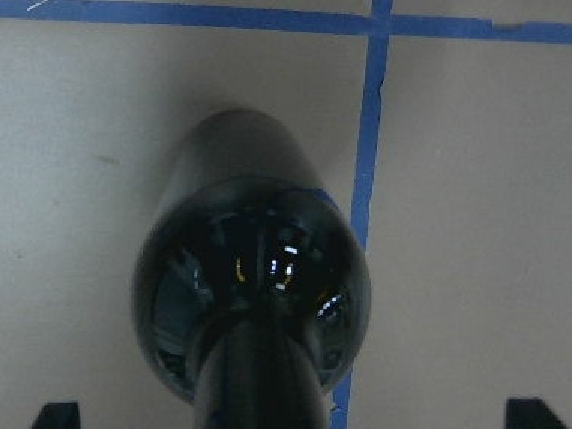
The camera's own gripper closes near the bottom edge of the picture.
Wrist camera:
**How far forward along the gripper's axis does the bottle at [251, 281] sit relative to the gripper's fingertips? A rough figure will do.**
The approach depth from the fingertips to the bottle at [251, 281] is about 2 cm.

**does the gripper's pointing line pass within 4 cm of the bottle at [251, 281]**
yes

